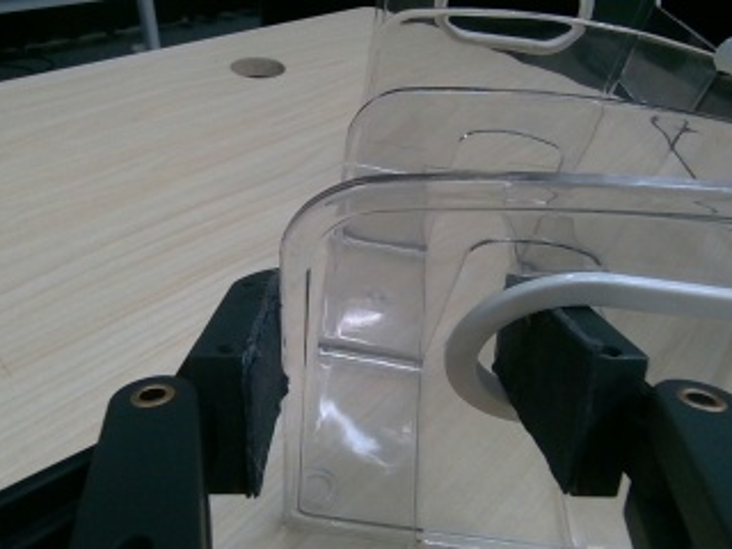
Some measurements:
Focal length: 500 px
Compared with the spot at column 508, row 346, the spot at column 17, row 275 is farther from the lens by 14.6 cm.
Of the spot at column 584, row 470 and the spot at column 67, row 341, nearest the camera position is the spot at column 584, row 470.
The Euclidean distance from the spot at column 17, row 275 to the spot at column 584, row 470 measures 26.4 cm.
Looking through the camera, the spot at column 353, row 58 is about 48.9 cm away.
From the spot at column 353, row 58 to the spot at column 568, row 298 it is 46.6 cm.
Measured from the camera, the spot at column 545, row 431 is 8.0 cm away.
